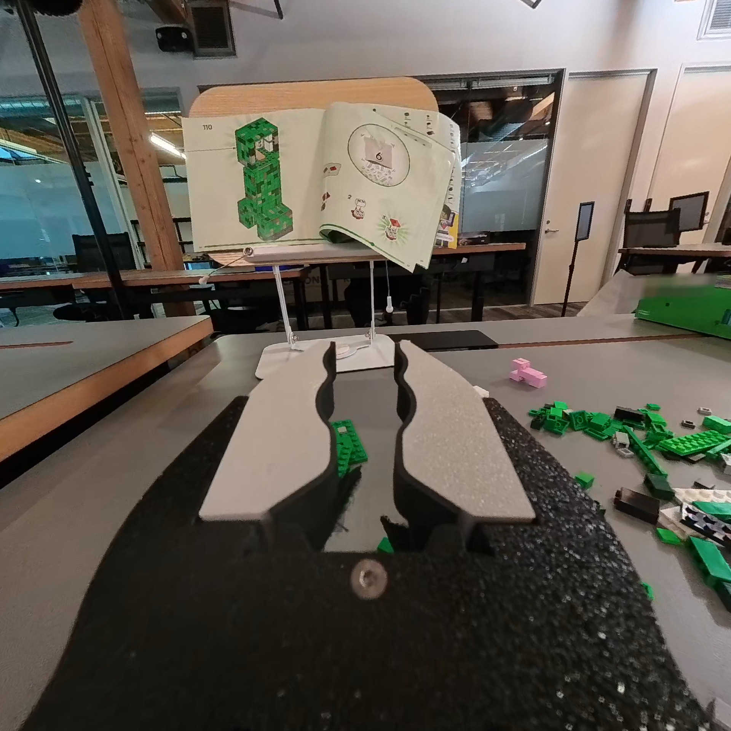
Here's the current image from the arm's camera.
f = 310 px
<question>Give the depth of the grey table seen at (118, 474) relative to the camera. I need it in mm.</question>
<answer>Somewhere near 254 millimetres.</answer>
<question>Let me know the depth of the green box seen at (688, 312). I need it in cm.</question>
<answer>Estimated at 53.0 centimetres.</answer>
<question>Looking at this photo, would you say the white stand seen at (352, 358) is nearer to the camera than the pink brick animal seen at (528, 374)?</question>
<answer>nope</answer>
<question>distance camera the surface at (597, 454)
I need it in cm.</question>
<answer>Somewhere near 25.0 centimetres.</answer>
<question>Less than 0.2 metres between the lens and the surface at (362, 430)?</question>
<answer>nope</answer>
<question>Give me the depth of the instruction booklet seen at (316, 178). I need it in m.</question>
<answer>Looks like 0.414 metres.</answer>
